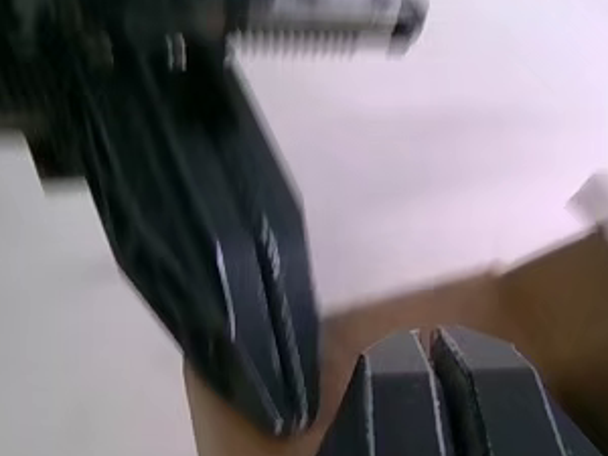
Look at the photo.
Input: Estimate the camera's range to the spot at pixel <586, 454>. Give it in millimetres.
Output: 67 millimetres.
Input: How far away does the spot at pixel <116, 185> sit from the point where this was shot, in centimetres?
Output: 13 centimetres.
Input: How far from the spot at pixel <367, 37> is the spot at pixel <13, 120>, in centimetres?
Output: 7 centimetres.
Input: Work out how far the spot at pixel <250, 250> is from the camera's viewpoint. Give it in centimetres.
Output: 13 centimetres.
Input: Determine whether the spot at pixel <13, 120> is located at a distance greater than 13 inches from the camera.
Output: No.
